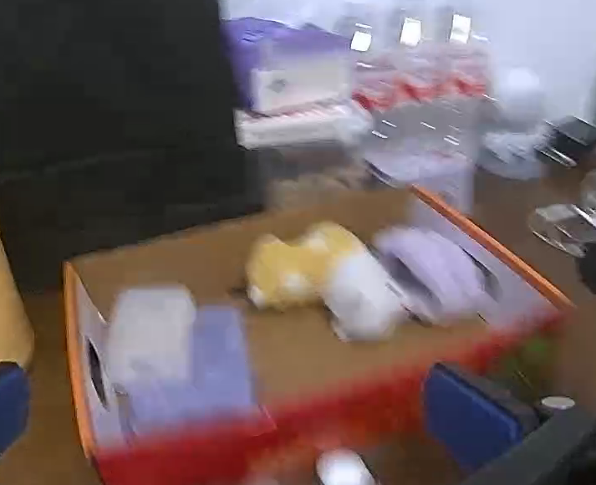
[request] Please compare the point at (x=365, y=225) and the point at (x=202, y=375) and say which is nearer to the camera. Reply in plain English.
[reply] Looks like the point at (x=202, y=375).
[request] Compared with the point at (x=28, y=156), is the point at (x=486, y=90) farther from the camera? Write 1 for yes and 0 for no.
[reply] 1
[request] Estimate how far from the lens the point at (x=304, y=256) is. Measure in cm. Reply in plain English.
[reply] I'd say 52 cm.
